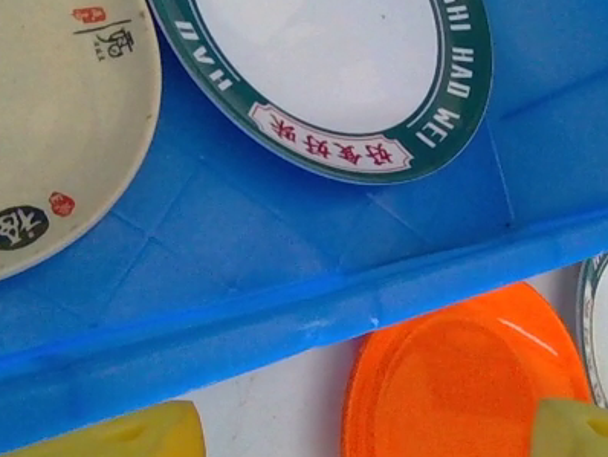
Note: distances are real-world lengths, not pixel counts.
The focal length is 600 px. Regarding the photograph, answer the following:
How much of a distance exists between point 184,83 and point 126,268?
0.249ft

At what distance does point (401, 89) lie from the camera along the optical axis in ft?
0.91

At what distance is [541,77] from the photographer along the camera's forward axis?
0.29 metres

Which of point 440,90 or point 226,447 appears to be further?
point 440,90

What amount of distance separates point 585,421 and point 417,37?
0.800ft

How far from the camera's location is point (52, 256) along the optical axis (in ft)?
0.61

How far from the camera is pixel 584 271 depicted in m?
0.33

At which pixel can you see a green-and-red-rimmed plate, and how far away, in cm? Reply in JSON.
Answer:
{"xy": [315, 2], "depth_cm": 26.3}

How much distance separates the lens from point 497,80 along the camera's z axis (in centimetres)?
30.8

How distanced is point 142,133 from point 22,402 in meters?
0.12

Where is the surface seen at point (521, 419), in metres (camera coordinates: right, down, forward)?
(0.108, 0.095, 0.293)

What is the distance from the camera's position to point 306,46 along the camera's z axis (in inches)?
10.06

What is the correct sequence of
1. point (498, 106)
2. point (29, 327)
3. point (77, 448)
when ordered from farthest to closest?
point (498, 106)
point (29, 327)
point (77, 448)

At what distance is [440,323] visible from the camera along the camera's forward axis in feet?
0.91

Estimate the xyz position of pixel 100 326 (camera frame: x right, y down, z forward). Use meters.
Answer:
(-0.068, 0.033, 0.209)

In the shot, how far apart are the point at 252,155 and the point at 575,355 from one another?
0.635ft

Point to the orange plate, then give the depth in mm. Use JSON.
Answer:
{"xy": [463, 422], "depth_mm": 276}

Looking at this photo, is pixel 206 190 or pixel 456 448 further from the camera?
pixel 456 448

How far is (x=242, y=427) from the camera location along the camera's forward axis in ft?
0.76
